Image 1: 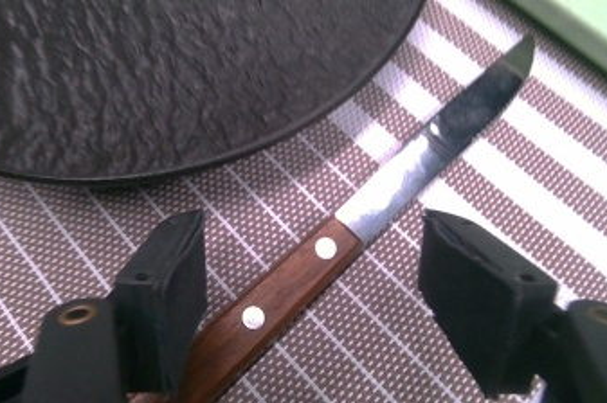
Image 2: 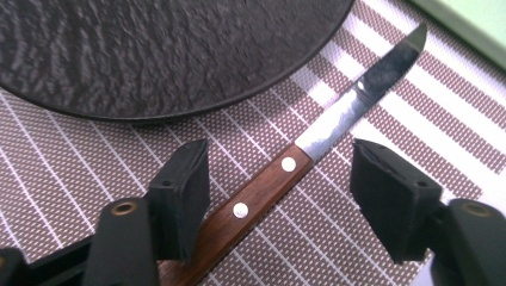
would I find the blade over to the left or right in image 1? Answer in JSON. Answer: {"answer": "right"}
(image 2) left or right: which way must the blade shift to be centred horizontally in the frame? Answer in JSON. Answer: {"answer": "left"}
